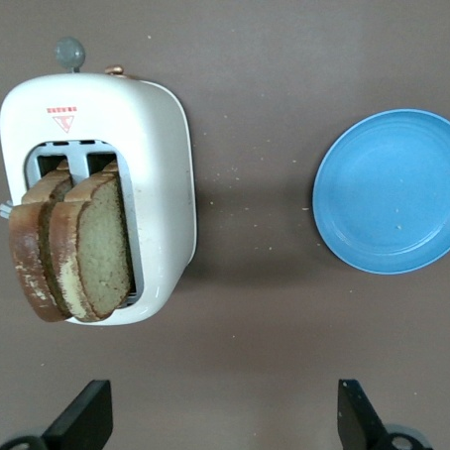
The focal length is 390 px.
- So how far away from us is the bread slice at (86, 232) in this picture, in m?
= 0.272
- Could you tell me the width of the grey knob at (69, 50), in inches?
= 0.9
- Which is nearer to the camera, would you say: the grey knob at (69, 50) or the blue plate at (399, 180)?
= grey knob
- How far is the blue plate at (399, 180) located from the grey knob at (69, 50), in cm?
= 37.2
